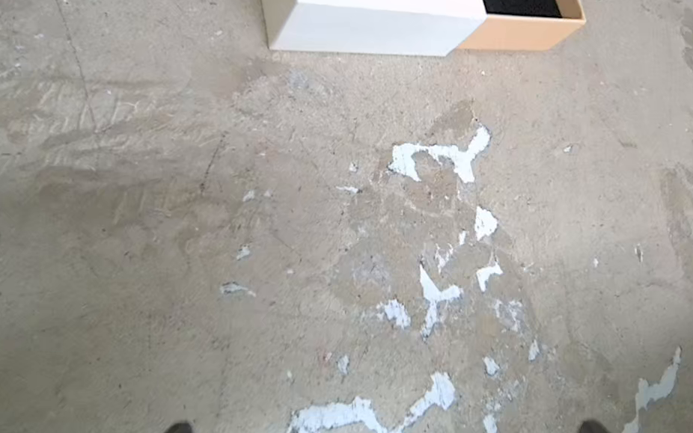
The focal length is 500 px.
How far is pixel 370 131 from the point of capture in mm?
220

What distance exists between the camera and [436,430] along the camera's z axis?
204mm

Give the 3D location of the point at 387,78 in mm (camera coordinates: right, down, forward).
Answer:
(20, -61, 230)

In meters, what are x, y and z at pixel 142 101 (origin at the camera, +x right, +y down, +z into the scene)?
(-0.071, -0.039, 0.184)

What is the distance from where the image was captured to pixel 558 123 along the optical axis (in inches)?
10.74

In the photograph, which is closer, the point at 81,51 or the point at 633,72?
the point at 81,51

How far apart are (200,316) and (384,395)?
7.4 centimetres

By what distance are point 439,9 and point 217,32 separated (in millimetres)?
91

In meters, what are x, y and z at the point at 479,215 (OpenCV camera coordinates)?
(0.064, -0.001, 0.235)

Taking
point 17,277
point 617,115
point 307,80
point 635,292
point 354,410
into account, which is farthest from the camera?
point 617,115

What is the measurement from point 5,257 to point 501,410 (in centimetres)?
18.8

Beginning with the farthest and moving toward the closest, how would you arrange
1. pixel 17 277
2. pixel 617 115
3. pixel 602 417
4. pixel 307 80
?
pixel 617 115
pixel 602 417
pixel 307 80
pixel 17 277

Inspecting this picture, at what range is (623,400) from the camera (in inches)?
9.77

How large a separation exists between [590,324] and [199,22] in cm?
22.4

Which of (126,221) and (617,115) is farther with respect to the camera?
(617,115)

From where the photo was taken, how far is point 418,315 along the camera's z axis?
8.31 inches

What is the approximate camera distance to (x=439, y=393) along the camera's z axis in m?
0.208

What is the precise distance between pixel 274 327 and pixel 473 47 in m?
0.161

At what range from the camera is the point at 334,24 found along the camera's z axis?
0.645 feet

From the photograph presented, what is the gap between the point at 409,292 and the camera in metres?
0.212

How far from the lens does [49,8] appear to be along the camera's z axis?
7.01 inches

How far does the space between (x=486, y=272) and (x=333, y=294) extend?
0.250 feet

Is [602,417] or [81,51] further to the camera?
[602,417]
